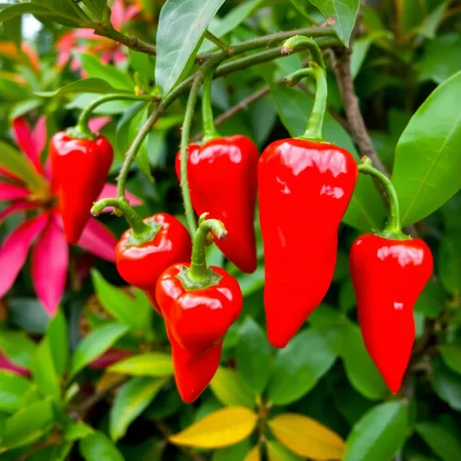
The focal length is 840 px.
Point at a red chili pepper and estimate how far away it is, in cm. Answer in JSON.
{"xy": [389, 288], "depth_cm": 24.9}
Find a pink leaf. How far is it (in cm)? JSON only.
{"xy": [50, 267], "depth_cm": 37.9}
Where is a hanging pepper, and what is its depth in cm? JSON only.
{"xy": [302, 212], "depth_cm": 23.2}
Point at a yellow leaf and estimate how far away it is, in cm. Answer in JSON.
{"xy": [218, 429], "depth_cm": 32.3}
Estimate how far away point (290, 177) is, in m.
0.231
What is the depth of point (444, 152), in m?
0.254
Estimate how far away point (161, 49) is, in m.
0.225
